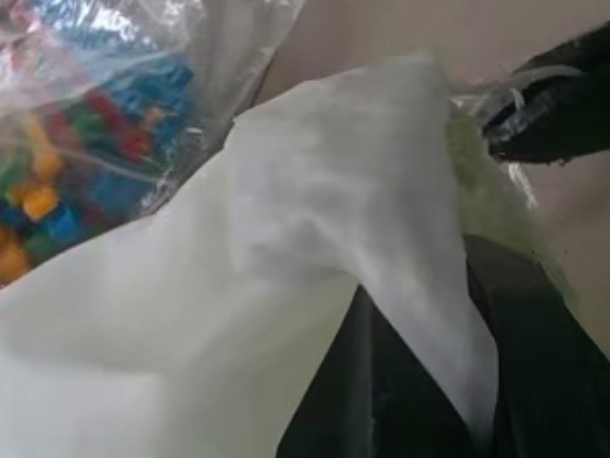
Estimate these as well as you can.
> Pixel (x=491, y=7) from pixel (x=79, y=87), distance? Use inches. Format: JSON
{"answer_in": 6.0}
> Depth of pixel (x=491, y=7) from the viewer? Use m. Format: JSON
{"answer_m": 0.304}
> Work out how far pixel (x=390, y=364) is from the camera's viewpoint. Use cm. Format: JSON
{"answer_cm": 6.7}
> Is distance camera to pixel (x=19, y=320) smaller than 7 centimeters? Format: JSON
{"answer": false}
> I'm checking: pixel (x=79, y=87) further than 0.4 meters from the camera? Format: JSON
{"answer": false}
